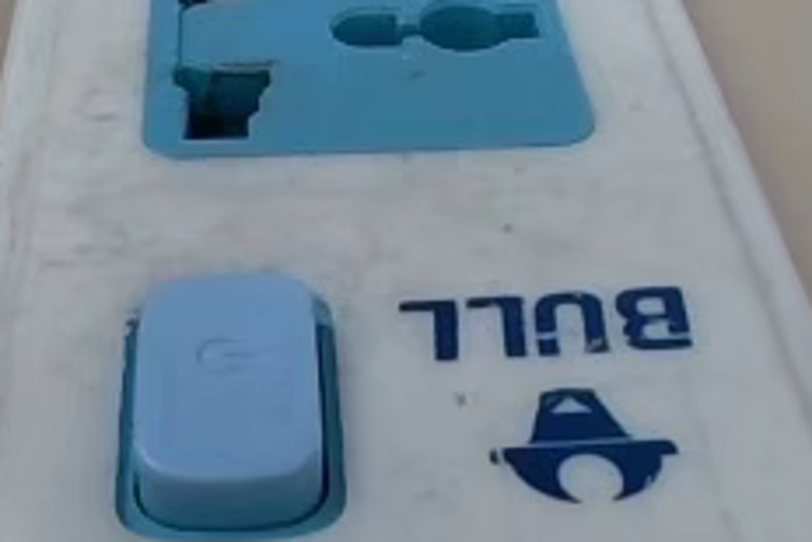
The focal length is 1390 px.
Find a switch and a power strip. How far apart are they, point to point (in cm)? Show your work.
Switch: pixel (225, 389), depth: about 7.6 cm
Power strip: pixel (411, 529), depth: about 7.3 cm
Gap in the image plane: about 1.2 cm
Depth gap = 7.6 - 7.3 = 0.3 cm
Total distance = sqrt(gap in the image plane^2 + depth gap^2) = sqrt(1.2^2 + 0.3^2) = 1.2 cm
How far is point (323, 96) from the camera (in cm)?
10.2
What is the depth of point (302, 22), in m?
0.110
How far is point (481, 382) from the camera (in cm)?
8.1
